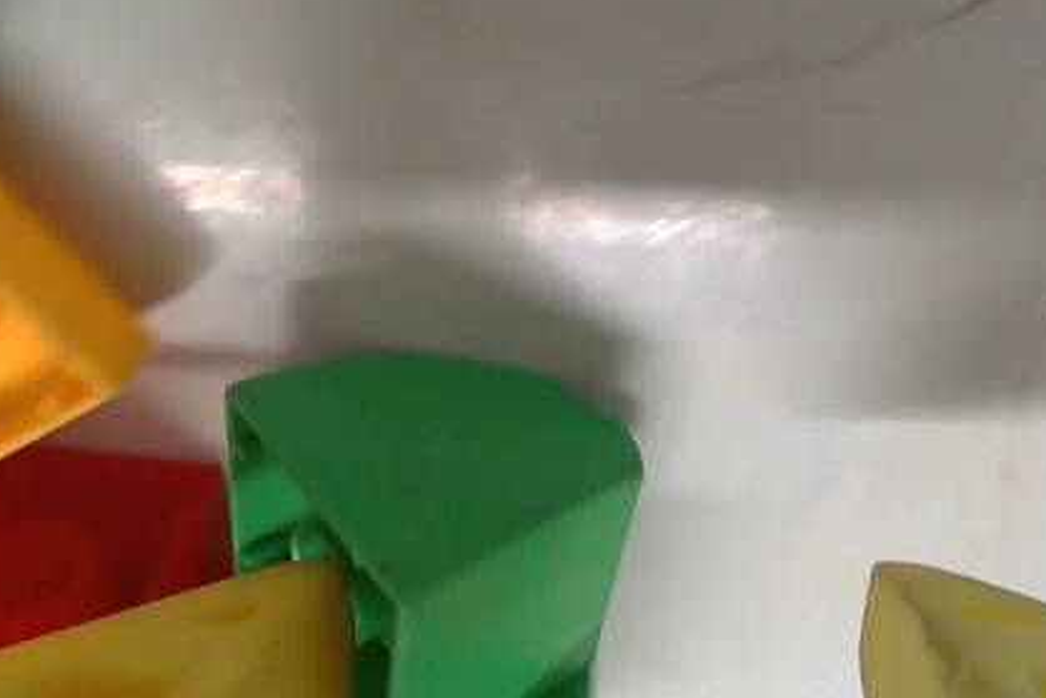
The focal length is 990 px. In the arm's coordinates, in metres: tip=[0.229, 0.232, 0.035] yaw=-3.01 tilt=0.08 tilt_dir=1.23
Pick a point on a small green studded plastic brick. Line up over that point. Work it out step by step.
Small green studded plastic brick: at (469, 491)
Going straight down, the gripper lands at: (612, 543)
Gap right in the picture ~ -0.014 m
Gap up in the picture ~ 0.011 m
Picture right, in the arm's axes = (cos(yaw), sin(yaw)) = (cos(-3.01), sin(-3.01)) = (-0.991, -0.131)
Picture up, in the arm's axes = (-sin(yaw), cos(yaw)) = (0.131, -0.991)
Move = gap right * picture right + gap up * picture up = -0.014 * (-0.991, -0.131) + 0.011 * (0.131, -0.991) = (0.015, -0.009) m
Target = tip + move = (0.229, 0.232) + (0.015, -0.009) = (0.244, 0.223) m
Length of the move = sqrt(0.015**2 + (-0.009)**2) = 0.017 m
Already lined up (within 0.02 m)? 0.017 < 0.02, so yes
